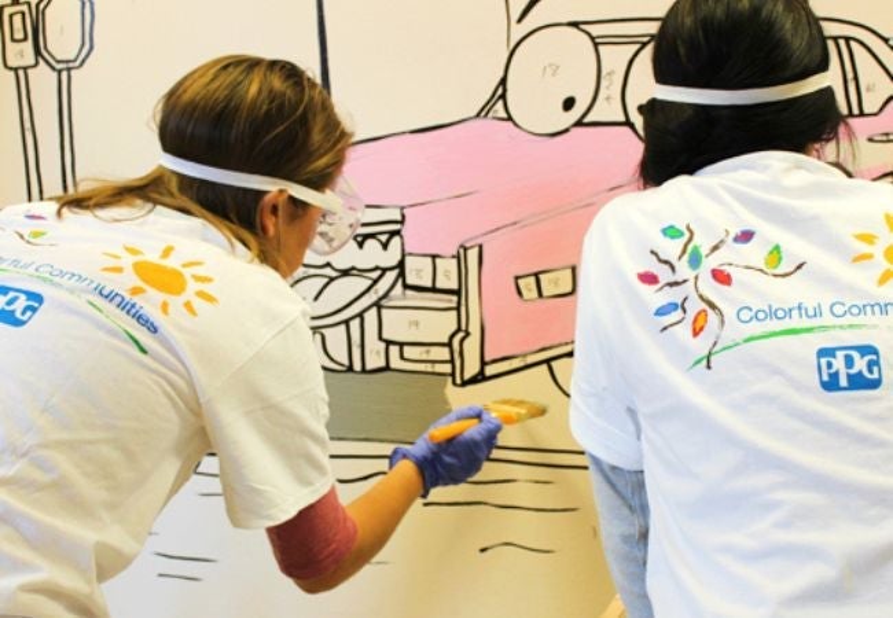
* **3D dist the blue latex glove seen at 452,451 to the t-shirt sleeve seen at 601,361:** 0.3 m
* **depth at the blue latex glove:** 1.5 m
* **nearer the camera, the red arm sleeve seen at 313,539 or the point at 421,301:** The red arm sleeve seen at 313,539
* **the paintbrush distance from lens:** 1.6 m
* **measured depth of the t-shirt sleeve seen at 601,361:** 1.2 m
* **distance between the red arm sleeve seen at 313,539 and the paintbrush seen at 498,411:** 0.4 m
